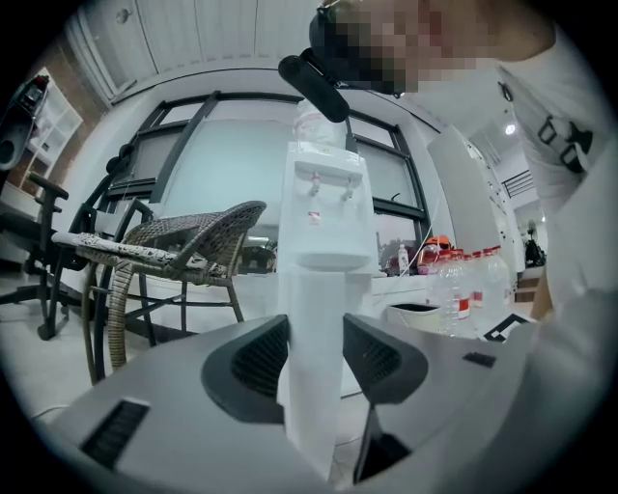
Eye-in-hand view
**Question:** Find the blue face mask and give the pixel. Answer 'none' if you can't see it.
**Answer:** none

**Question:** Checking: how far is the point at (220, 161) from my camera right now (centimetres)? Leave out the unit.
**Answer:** 106.9

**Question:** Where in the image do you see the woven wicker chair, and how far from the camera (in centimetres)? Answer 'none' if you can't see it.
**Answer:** (183, 237), 20.4 cm

